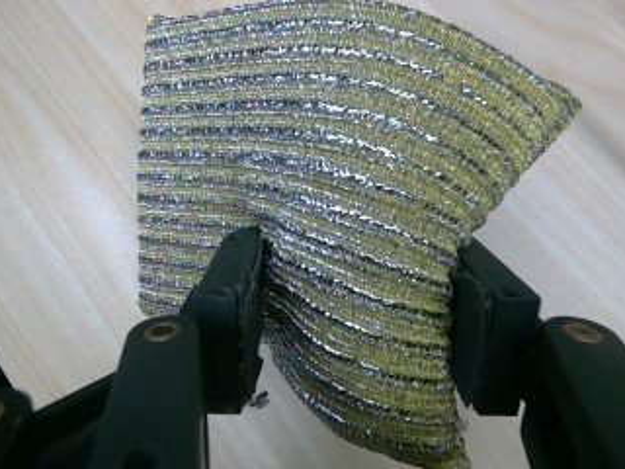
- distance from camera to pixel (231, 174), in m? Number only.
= 0.102
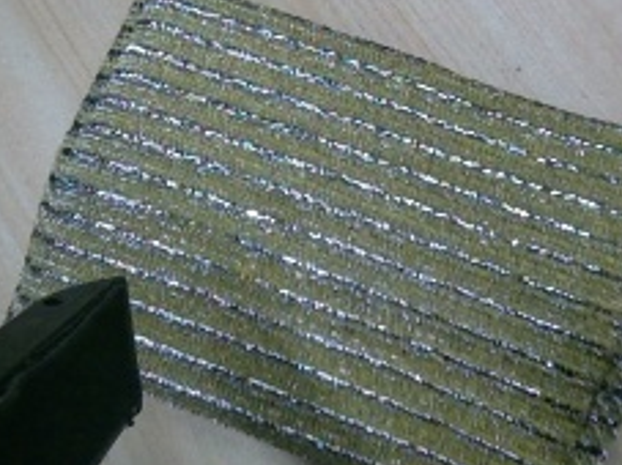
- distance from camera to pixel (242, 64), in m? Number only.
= 0.145
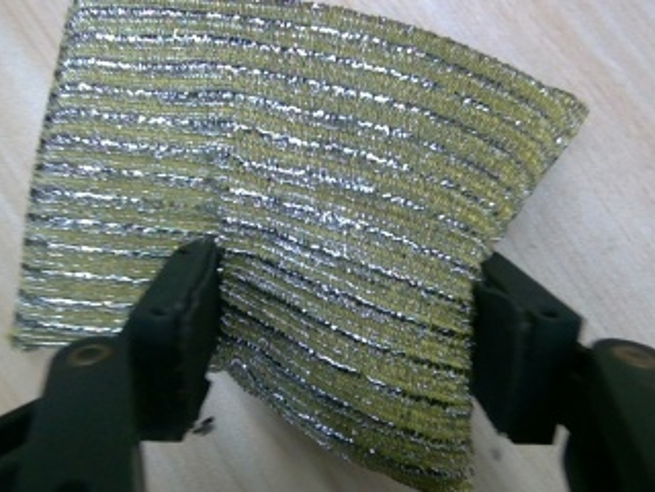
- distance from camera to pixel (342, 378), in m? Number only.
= 0.081
